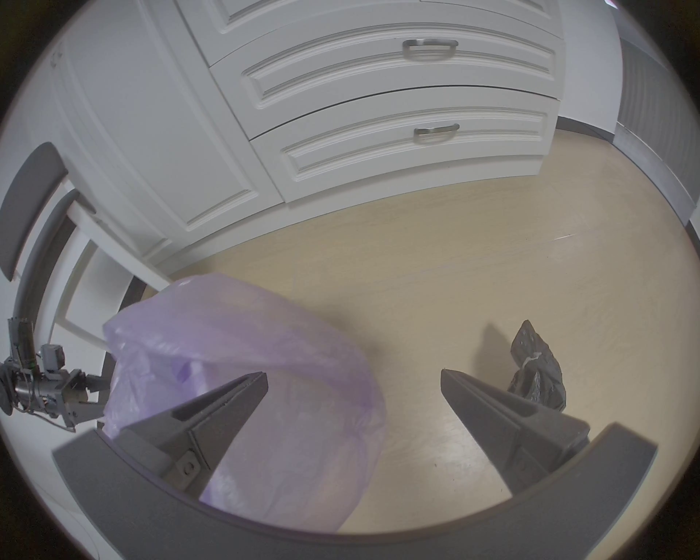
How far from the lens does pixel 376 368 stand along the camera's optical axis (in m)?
0.282

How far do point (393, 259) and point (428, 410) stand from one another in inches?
10.98

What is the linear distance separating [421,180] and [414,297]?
1.076 feet

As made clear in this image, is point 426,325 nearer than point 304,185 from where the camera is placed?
Yes

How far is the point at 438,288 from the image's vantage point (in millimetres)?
323

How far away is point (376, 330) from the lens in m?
0.316

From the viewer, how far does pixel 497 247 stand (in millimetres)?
330

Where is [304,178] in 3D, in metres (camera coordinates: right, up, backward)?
(-0.107, 0.244, -0.413)

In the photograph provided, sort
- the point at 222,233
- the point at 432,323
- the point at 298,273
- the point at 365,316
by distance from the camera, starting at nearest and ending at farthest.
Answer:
the point at 432,323 < the point at 365,316 < the point at 298,273 < the point at 222,233

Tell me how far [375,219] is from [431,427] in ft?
1.448

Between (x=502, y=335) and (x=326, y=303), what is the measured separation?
321mm

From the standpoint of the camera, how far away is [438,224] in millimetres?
402

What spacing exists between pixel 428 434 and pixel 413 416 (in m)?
0.034

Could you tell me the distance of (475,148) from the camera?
35.5cm

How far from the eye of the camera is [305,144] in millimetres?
350

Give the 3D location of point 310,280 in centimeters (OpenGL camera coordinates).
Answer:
(-8.7, 0.0, -41.2)

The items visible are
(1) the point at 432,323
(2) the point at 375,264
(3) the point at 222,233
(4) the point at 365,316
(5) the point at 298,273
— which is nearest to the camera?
(1) the point at 432,323

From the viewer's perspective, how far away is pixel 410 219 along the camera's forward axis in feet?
1.418

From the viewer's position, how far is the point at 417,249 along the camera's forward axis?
380 millimetres

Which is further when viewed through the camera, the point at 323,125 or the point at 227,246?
the point at 227,246

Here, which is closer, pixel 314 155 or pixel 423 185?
pixel 314 155

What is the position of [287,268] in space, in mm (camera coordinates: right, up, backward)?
(-155, 30, -453)

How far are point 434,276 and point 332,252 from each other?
23.1 centimetres
